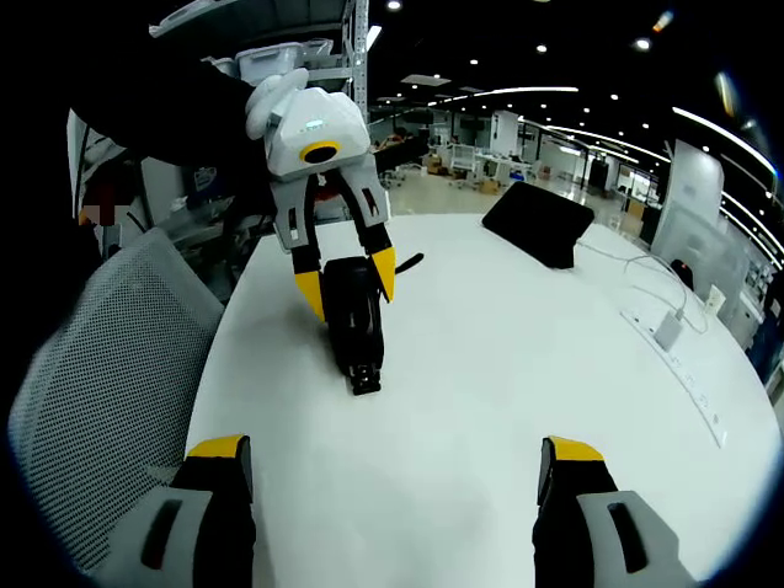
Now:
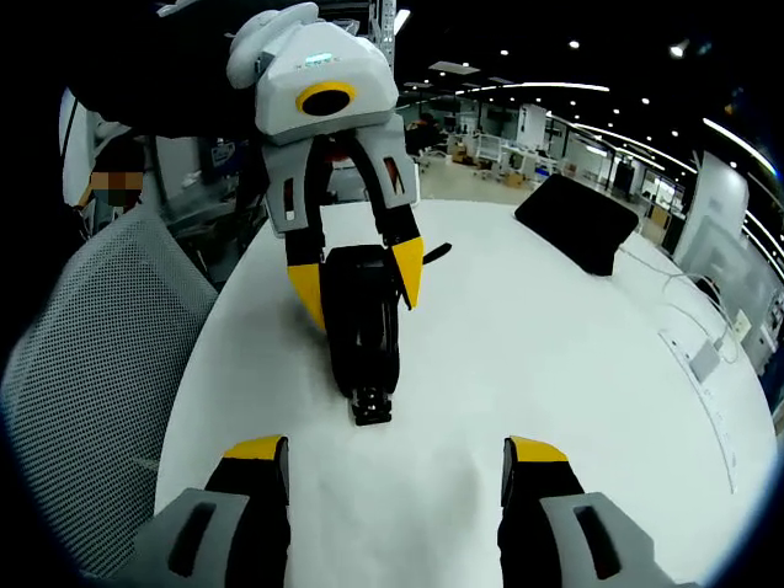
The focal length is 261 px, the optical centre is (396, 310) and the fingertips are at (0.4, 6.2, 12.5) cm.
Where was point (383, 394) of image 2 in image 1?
[372, 368]
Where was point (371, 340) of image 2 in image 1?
[362, 324]
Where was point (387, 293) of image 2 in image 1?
[370, 290]
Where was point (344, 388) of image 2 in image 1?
[342, 366]
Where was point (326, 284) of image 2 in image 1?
[324, 287]
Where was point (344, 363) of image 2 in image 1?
[341, 344]
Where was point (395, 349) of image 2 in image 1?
[379, 332]
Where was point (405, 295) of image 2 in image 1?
[384, 292]
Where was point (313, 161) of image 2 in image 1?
[309, 193]
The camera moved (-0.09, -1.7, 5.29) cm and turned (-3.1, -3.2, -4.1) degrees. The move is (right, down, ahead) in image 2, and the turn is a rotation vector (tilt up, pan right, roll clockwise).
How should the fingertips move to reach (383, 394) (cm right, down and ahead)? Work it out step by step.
Same point in image 1: (372, 368)
Lens distortion: small
Without the rotation = (372, 368) rotated by (3.1, 3.2, 4.1) degrees = (383, 352)
Disparity in y = 352 - 394 = -42 px
Pixels from centre = 352 - 310 = 42 px
Depth = (focal length * move down - pixels from centre * move ahead) / disparity = (261 * (-1.7) - 42 * 5.29) / (-42) = (-443.7 - 222.18) / (-42) = -665.88 / (-42) = 15.9 cm
Right of the camera ≈ -0.8 cm
Down from the camera ≈ 5.3 cm
From the fingertips = (right, down, depth) - fingertips = (-0.8, 5.3, 15.9) - (0.4, 6.2, 12.5) = (-1.2, -0.9, 3.4) cm
Is that point where the fingertips would close? no
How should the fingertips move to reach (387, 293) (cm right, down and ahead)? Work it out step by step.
Same point in image 1: (370, 290)
Lens distortion: small
Without the rotation = (370, 290) rotated by (3.1, 3.2, 4.1) degrees = (387, 275)
Disparity in y = 275 - 293 = -18 px
Pixels from centre = 275 - 310 = -35 px
Depth = (focal length * move down - pixels from centre * move ahead) / disparity = (261 * (-1.7) - (-35) * 5.29) / (-18) = (-443.7 - (-185.15)) / (-18) = -258.55 / (-18) = 14.4 cm
Right of the camera = (x - centre x) * depth / focal length = (387 - 396) * 14.4 / 261 = -0.5 cm
Down from the camera = (y - centre y) * depth / focal length = (293 - 310) * 14.4 / 261 = -0.9 cm
From the fingertips = (right, down, depth) - fingertips = (-0.5, -0.9, 14.4) - (0.4, 6.2, 12.5) = (-0.9, -7.1, 1.9) cm
Is that point where the fingertips would close? no
